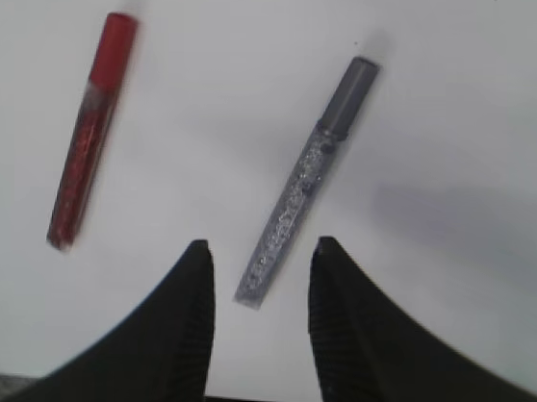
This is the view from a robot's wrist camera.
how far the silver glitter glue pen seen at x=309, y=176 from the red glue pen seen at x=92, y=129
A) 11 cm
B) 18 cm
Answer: A
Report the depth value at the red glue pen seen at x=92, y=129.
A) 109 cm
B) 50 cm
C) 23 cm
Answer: C
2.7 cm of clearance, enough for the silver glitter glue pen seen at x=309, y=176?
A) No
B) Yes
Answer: B
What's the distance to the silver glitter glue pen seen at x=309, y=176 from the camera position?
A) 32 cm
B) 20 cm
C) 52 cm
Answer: B
